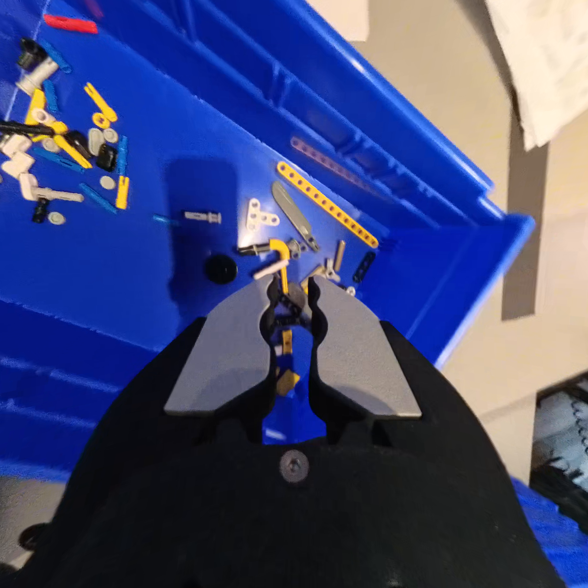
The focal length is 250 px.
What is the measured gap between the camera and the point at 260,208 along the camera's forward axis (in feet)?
0.62

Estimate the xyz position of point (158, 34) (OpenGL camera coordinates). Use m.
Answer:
(-0.068, 0.131, -0.125)

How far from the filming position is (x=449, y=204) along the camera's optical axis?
141 millimetres

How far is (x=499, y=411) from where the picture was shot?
17.78 inches

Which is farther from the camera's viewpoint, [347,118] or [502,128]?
[502,128]

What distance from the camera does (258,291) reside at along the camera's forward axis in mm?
111

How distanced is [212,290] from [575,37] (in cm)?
35.9

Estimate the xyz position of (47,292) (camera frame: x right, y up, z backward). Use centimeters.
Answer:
(-17.3, 0.1, -17.3)

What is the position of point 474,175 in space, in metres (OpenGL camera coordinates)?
(0.083, 0.055, -0.113)

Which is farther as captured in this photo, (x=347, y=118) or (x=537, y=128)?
(x=537, y=128)

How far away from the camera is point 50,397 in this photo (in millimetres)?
129

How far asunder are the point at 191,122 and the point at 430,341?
0.21 meters

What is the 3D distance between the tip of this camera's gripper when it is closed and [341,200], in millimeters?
98

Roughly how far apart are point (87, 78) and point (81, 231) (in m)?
0.09

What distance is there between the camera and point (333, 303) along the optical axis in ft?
0.34

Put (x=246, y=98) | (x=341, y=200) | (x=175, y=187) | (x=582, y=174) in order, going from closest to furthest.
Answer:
(x=246, y=98), (x=175, y=187), (x=341, y=200), (x=582, y=174)

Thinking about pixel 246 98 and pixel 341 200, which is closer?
pixel 246 98

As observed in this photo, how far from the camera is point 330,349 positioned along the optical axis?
0.08 meters

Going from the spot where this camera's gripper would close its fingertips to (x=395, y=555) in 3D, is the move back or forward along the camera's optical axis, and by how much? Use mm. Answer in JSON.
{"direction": "back", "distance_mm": 105}

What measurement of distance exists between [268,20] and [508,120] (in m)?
0.25

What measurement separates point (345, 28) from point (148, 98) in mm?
144

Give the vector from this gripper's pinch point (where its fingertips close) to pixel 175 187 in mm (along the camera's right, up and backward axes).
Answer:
(-83, 66, -30)

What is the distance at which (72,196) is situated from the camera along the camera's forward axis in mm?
158

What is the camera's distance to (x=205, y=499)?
4.5 cm

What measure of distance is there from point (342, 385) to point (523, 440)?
669mm

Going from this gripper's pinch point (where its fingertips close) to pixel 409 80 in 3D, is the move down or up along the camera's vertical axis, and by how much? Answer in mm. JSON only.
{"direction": "up", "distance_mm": 159}

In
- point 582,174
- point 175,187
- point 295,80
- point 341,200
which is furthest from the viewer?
point 582,174
